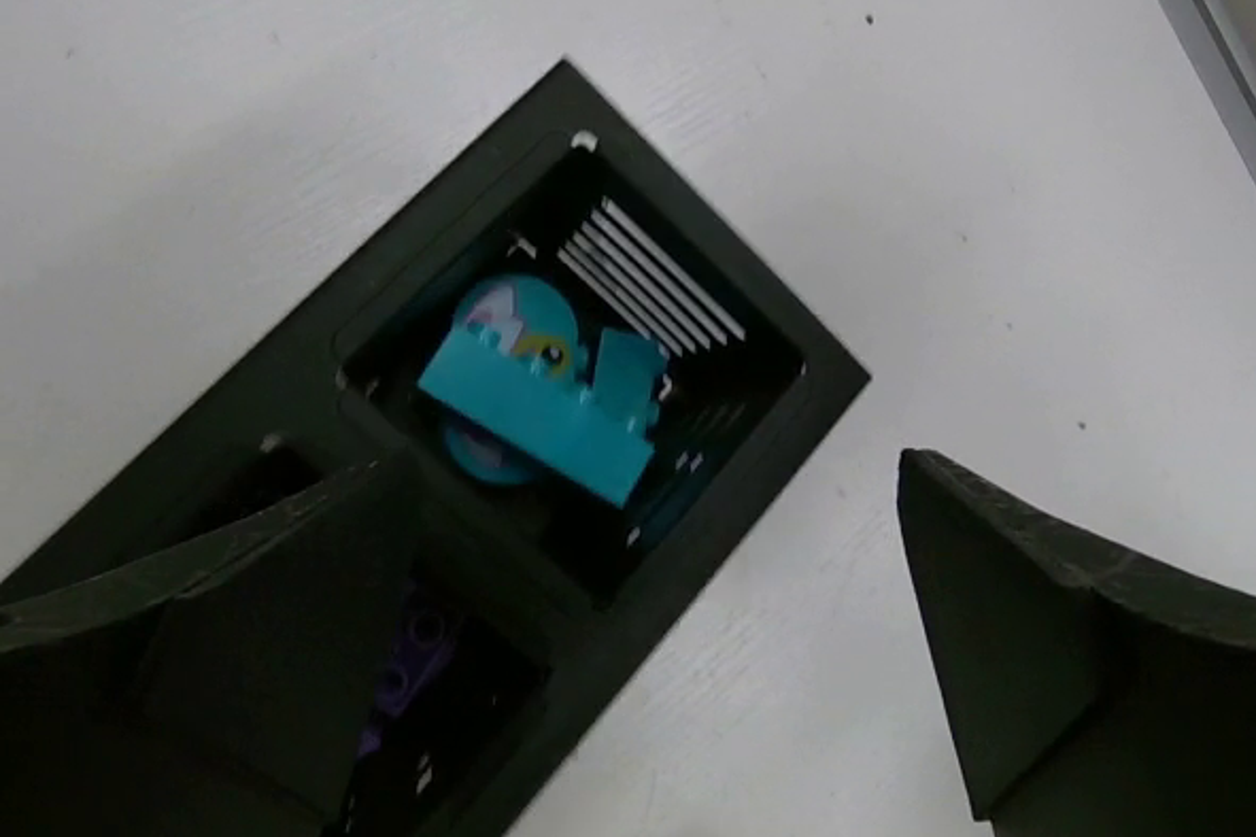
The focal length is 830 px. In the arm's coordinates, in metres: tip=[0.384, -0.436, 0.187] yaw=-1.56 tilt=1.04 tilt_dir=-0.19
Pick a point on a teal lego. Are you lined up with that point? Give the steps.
Teal lego: pixel (542, 400)
Where the gripper would land if lowered vertically: (574, 470)
Error right in the picture ≈ -0.009 m
Error up in the picture ≈ 0.018 m
Picture right, in the arm's axes = (cos(yaw), sin(yaw)) = (cos(-1.56), sin(-1.56)) = (0.011, -1.000)
Picture up, in the arm's axes = (-sin(yaw), cos(yaw)) = (1.000, 0.011)
Move = error right × picture right + error up × picture up = -0.009 × (0.011, -1.000) + 0.018 × (1.000, 0.011) = (0.018, 0.009) m
New position = tip + move = (0.384, -0.436) + (0.018, 0.009) = (0.402, -0.427) m
Length of the move = √(0.018² + 0.009²) = 0.02012 m
Lined up (within 0.02 m)? 0.02012 ≥ 0.02, so no
